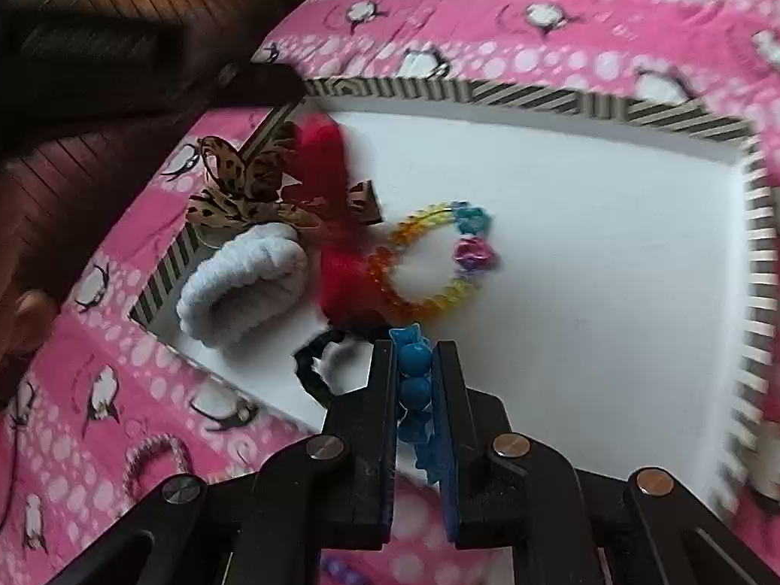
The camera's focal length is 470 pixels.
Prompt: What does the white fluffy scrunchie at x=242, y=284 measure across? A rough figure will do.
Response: 2 inches

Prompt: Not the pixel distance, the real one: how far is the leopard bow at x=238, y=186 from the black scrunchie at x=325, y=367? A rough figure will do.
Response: 5 inches

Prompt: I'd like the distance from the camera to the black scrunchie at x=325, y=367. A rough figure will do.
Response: 9 inches

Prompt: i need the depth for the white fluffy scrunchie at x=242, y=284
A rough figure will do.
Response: 10 inches

